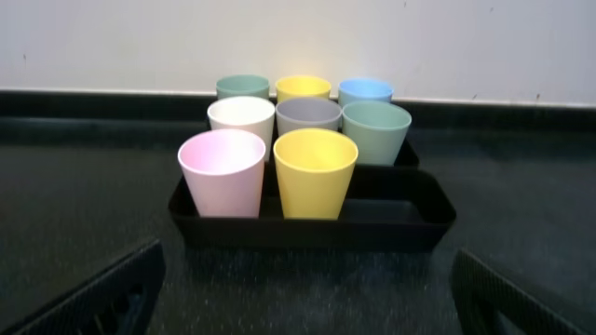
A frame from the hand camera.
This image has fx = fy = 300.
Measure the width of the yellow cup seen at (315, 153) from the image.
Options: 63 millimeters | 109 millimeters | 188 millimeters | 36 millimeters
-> 63 millimeters
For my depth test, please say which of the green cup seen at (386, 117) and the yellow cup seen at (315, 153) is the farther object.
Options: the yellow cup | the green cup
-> the green cup
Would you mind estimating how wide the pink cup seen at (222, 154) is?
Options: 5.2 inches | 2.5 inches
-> 2.5 inches
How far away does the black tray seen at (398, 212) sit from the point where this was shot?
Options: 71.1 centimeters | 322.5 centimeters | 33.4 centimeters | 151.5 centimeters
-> 33.4 centimeters
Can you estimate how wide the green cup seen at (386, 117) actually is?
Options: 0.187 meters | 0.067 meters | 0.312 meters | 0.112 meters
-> 0.067 meters
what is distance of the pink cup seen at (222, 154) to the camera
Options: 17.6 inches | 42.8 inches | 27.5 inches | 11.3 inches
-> 11.3 inches
